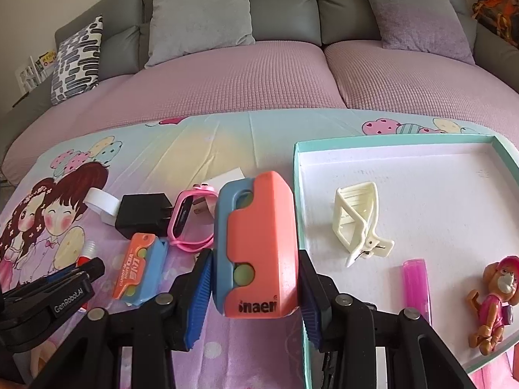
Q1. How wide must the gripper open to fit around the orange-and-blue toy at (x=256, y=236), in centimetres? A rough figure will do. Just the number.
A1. 4

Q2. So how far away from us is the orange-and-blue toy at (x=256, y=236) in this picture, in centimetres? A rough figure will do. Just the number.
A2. 10

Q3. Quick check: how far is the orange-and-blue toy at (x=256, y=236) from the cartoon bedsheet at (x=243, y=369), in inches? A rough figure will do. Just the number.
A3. 4

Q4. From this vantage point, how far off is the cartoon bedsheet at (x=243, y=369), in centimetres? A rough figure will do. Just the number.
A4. 13

